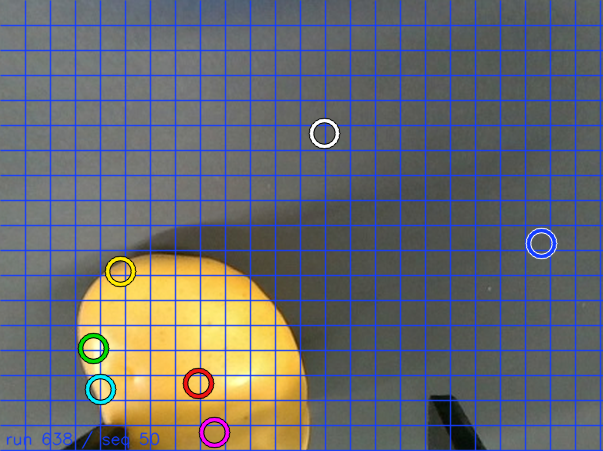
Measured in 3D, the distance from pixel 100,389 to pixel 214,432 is 3 centimeters.
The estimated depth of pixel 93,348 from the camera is 14 centimeters.
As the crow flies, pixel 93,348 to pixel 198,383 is 3 centimeters.
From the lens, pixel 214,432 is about 14 centimeters away.
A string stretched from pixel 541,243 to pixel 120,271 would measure 14 centimeters.
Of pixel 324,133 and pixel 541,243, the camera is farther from pixel 541,243.
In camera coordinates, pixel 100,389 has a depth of 14 centimeters.
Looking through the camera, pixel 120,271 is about 15 centimeters away.
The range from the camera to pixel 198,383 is 14 centimeters.
